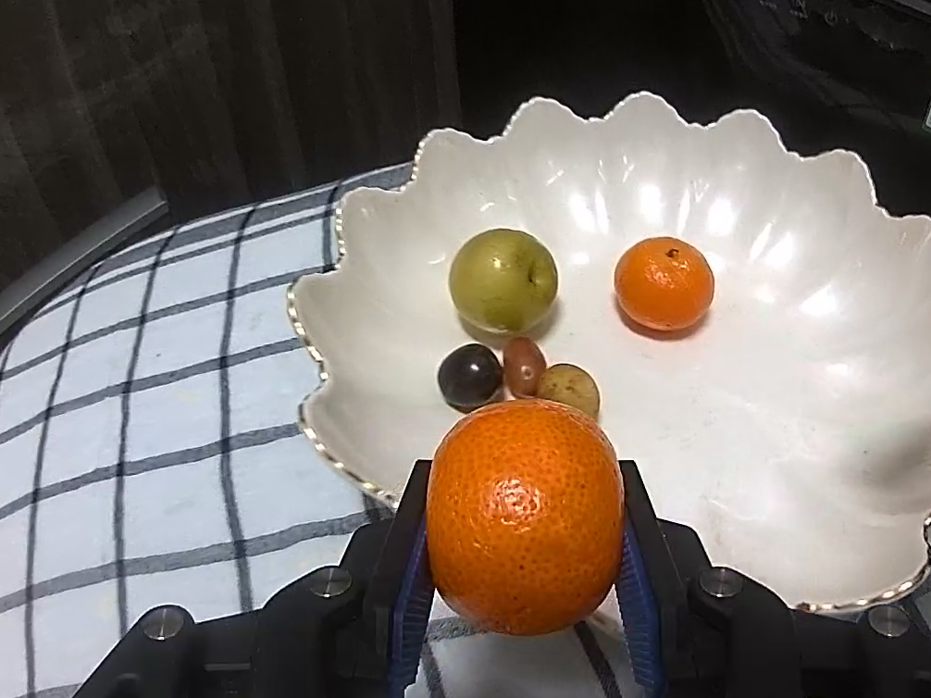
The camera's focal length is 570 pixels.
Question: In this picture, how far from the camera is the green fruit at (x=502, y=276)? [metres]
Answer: approx. 0.238m

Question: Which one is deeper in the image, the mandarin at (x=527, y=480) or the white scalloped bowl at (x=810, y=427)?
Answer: the white scalloped bowl

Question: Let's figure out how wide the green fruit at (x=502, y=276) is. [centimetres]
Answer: approx. 4.8cm

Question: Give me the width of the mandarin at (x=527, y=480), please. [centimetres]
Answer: approx. 3.4cm

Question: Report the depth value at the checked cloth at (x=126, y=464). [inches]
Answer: approx. 8.8in

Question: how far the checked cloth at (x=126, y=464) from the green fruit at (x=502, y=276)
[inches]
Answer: approx. 8.1in

